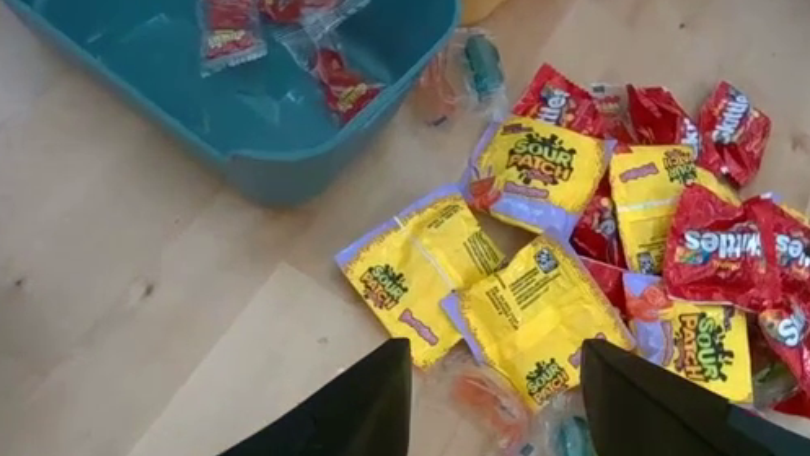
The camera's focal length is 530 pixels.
Is the red packet at 732,122's center x pixel coordinate less than the red sweet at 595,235's? Answer: no
Looking at a see-through print of this image from behind, is the candy at 427,253 to the left or right of the red sweet? Answer: right
If a spotlight sweeping sideways lit the candy at 427,253 first and then the red packet at 732,122, which way was it moving, right or left? Answer: right
If you swept your eyes down from the top edge of the picture, which of the red packet at 732,122 or the red sweet would you come to first? Answer: the red packet
